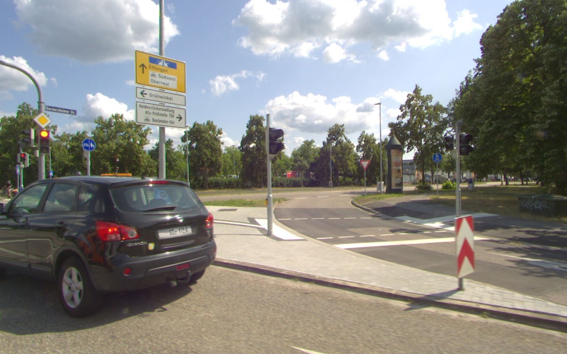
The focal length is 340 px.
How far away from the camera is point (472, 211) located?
48.7ft

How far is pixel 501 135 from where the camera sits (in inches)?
676

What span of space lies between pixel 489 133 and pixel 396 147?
42.0ft

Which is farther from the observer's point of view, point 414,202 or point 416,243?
point 414,202

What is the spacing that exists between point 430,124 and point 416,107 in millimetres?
2370

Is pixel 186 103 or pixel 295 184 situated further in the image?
pixel 295 184

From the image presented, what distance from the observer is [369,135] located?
76.8 meters

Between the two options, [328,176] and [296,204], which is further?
[328,176]

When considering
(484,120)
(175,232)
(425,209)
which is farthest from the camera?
(484,120)

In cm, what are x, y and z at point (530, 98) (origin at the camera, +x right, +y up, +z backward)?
(1540, 469, -2052)

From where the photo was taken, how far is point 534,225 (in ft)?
35.5

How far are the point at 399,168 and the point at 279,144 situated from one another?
22971 mm

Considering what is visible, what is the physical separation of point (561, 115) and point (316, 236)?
12.6 meters

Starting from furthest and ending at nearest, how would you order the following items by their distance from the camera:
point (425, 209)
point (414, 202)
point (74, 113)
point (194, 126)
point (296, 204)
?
point (194, 126) → point (296, 204) → point (414, 202) → point (425, 209) → point (74, 113)

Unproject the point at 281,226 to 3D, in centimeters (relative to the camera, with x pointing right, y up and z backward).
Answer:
(-6, -169, -1216)

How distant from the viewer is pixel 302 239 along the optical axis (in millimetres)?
9301

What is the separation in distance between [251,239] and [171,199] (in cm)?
407

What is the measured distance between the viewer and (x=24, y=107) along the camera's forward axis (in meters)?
53.4

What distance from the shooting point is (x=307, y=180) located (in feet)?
239

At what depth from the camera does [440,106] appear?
1416 inches

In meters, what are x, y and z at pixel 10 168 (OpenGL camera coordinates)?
(-40.05, 1.17, -52.47)

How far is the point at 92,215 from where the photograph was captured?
13.0ft

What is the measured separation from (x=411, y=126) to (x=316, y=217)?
2795 cm
